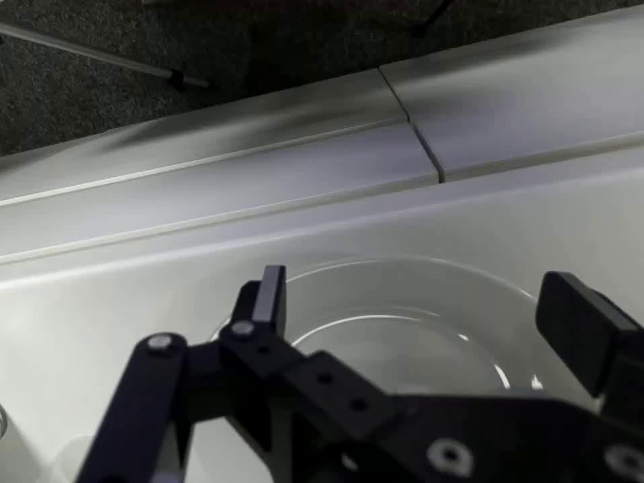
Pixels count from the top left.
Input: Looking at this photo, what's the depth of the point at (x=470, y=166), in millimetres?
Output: ~268 mm
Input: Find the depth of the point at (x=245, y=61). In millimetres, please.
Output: ~1063 mm
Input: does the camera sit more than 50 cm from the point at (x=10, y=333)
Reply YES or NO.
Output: NO
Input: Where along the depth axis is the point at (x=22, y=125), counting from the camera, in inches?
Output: ~45.8 in
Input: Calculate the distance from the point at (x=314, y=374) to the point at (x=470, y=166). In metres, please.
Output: ~0.207 m
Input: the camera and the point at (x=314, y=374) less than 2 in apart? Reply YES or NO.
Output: NO
